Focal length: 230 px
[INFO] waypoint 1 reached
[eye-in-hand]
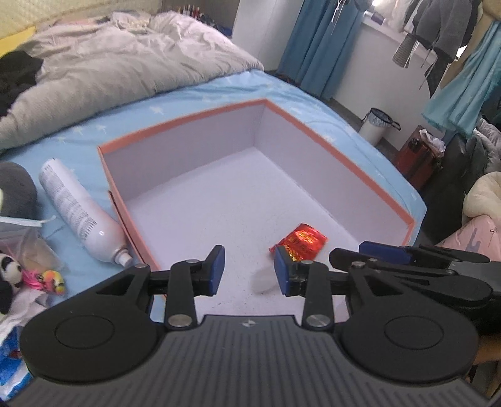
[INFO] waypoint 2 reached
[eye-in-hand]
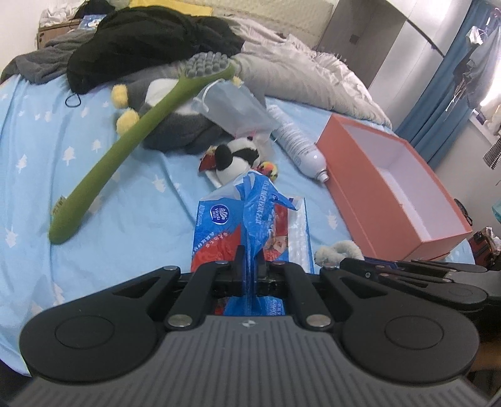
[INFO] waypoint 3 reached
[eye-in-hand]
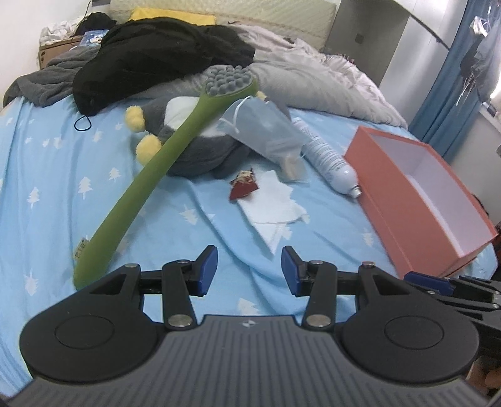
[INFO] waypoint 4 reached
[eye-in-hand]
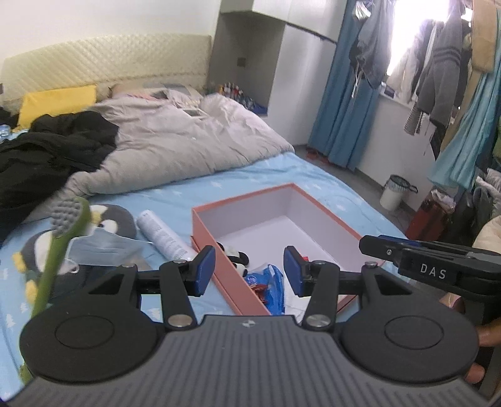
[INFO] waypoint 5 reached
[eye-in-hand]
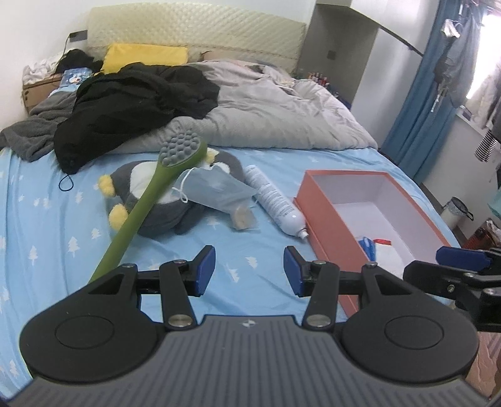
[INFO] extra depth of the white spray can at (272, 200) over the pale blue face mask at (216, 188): 72 mm
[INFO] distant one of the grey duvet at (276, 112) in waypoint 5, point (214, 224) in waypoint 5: the grey duvet at (276, 112) in waypoint 5
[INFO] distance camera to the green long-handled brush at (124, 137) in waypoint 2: 299 mm
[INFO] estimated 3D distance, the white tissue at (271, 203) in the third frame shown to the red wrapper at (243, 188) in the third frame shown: 53 mm
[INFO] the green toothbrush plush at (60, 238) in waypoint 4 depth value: 339 mm
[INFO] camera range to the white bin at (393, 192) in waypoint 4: 1862 mm
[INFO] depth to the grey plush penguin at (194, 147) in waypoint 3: 338 mm
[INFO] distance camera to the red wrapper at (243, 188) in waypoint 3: 364 mm
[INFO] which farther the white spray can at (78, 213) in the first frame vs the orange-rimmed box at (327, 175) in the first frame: the orange-rimmed box
